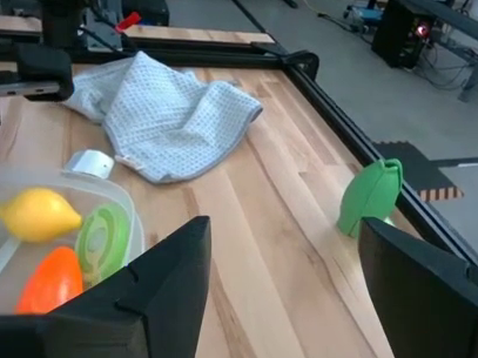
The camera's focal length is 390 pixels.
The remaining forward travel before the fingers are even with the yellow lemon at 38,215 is 16.8cm.
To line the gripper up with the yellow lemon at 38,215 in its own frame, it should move 18.3cm to the left and 8.3cm down.
